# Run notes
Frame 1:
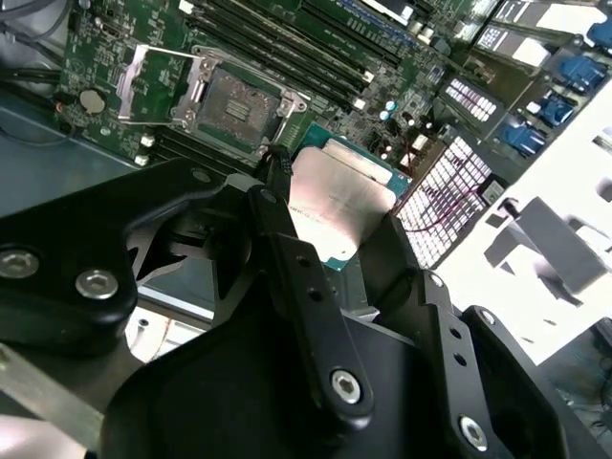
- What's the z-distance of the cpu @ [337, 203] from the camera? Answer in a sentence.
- The range from the camera to the cpu @ [337, 203] is 15.4 cm.
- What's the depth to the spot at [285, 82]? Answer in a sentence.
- From where the picture was taken, the spot at [285, 82] is about 31.5 cm away.
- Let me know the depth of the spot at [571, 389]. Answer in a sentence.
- Relative to the camera, the spot at [571, 389] sits at a depth of 189.2 cm.
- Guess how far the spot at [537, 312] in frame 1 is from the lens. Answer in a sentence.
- The spot at [537, 312] in frame 1 lies at roughly 48.4 cm from the camera.
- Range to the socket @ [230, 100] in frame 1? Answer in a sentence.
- Measured from the camera, the socket @ [230, 100] in frame 1 is 32.2 cm away.
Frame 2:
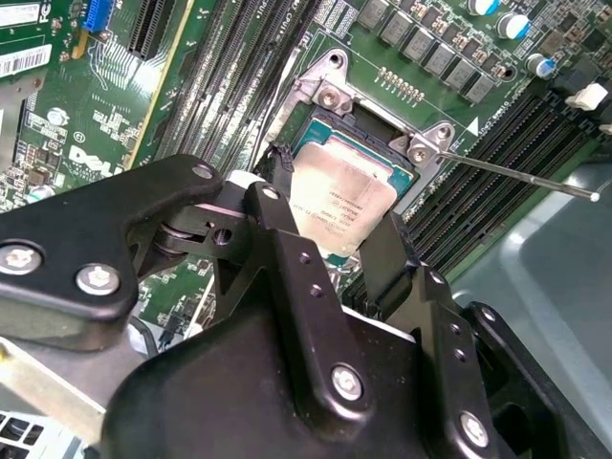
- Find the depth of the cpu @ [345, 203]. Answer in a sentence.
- The estimated depth of the cpu @ [345, 203] from the camera is 15.2 cm.
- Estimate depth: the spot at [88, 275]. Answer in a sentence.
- From the lens, the spot at [88, 275] is about 6.3 cm away.
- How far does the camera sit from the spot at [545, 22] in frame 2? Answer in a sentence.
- The spot at [545, 22] in frame 2 sits 14.0 cm from the camera.
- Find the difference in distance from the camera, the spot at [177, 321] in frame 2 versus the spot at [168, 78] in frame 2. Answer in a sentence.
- The depth of the spot at [177, 321] in frame 2 exceeds that of the spot at [168, 78] in frame 2 by 10.7 cm.
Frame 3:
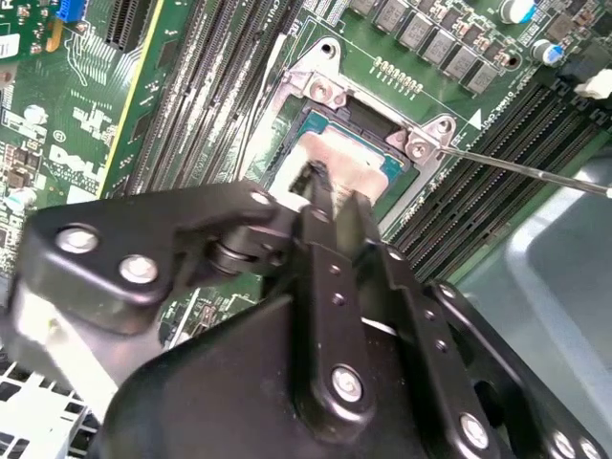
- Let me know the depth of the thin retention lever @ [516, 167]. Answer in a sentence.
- The estimated depth of the thin retention lever @ [516, 167] from the camera is 11.5 cm.
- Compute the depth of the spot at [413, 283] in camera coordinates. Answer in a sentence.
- Along the camera's viewing axis, the spot at [413, 283] is 11.7 cm out.
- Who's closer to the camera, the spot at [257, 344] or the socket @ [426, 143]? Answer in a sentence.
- The spot at [257, 344] and the socket @ [426, 143] differ in depth, and the closer of them is the spot at [257, 344].
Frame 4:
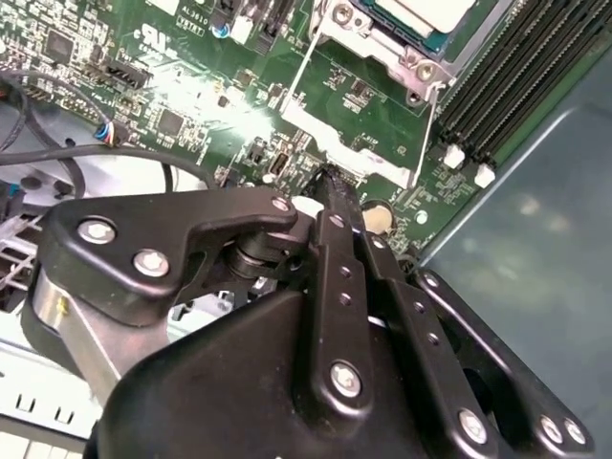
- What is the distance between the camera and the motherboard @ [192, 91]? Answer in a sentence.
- The estimated depth of the motherboard @ [192, 91] from the camera is 18.7 cm.
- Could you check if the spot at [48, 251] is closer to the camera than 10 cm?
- yes
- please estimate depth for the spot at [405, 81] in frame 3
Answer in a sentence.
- From where the picture was taken, the spot at [405, 81] in frame 3 is about 14.5 cm away.
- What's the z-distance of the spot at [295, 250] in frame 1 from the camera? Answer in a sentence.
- The camera sees the spot at [295, 250] in frame 1 at a depth of 9.2 cm.
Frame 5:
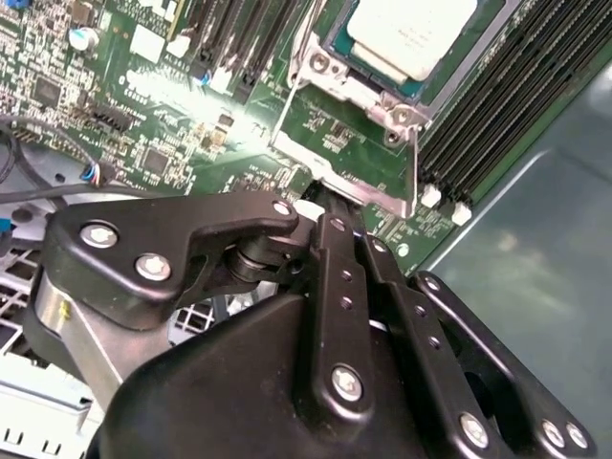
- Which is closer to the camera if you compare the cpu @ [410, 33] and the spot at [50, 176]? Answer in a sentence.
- Depth-wise, of the cpu @ [410, 33] and the spot at [50, 176], the nearer is the cpu @ [410, 33].
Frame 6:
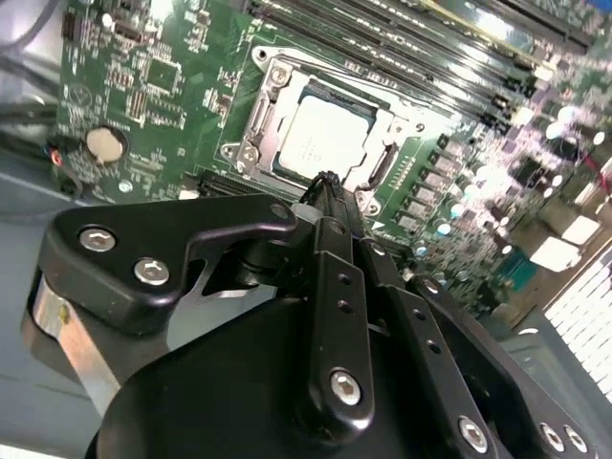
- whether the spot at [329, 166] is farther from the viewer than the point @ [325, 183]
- yes
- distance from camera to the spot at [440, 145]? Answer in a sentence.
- The camera is separated from the spot at [440, 145] by 21.7 cm.
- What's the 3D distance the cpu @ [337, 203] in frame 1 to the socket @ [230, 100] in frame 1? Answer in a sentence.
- The cpu @ [337, 203] in frame 1 and the socket @ [230, 100] in frame 1 sit about 20.9 cm from each other.
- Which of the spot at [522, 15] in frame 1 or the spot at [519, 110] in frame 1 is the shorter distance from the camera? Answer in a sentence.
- Of the spot at [522, 15] in frame 1 and the spot at [519, 110] in frame 1, the shallower in depth is the spot at [519, 110] in frame 1.
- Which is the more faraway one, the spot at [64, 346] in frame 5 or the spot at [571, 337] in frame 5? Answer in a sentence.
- Between the spot at [64, 346] in frame 5 and the spot at [571, 337] in frame 5, the more distant from the lens is the spot at [571, 337] in frame 5.
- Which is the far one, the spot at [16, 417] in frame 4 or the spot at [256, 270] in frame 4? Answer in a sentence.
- Depth comparison of the spot at [16, 417] in frame 4 and the spot at [256, 270] in frame 4: the farther is the spot at [16, 417] in frame 4.
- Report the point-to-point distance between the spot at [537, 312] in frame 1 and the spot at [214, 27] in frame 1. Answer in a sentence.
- distance from the spot at [537, 312] in frame 1 to the spot at [214, 27] in frame 1 is roughly 49.4 cm
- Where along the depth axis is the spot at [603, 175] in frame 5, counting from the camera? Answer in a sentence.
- The photo places the spot at [603, 175] in frame 5 at a depth of 15.1 cm.
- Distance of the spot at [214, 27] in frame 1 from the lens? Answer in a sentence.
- The spot at [214, 27] in frame 1 sits 29.1 cm from the camera.
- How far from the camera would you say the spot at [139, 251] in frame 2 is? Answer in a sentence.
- Measured from the camera, the spot at [139, 251] in frame 2 is 9.1 cm away.
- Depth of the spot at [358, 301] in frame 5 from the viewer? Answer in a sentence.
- In camera coordinates, the spot at [358, 301] in frame 5 has a depth of 8.9 cm.
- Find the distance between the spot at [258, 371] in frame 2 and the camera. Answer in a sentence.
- The scene depth at the spot at [258, 371] in frame 2 is 6.5 cm.
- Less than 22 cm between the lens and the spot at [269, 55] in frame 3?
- yes
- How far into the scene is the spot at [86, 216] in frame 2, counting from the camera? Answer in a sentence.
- Relative to the camera, the spot at [86, 216] in frame 2 sits at a depth of 7.3 cm.
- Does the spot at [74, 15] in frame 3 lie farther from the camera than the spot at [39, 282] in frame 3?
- yes
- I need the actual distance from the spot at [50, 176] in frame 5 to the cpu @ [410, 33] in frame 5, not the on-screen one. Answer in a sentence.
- From the spot at [50, 176] in frame 5 to the cpu @ [410, 33] in frame 5 it is 21.0 cm.
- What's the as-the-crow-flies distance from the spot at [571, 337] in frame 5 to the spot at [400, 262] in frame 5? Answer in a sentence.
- Between the spot at [571, 337] in frame 5 and the spot at [400, 262] in frame 5, the distance is 10.7 cm.
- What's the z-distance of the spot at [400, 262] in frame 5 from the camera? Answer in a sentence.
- The range from the camera to the spot at [400, 262] in frame 5 is 23.2 cm.
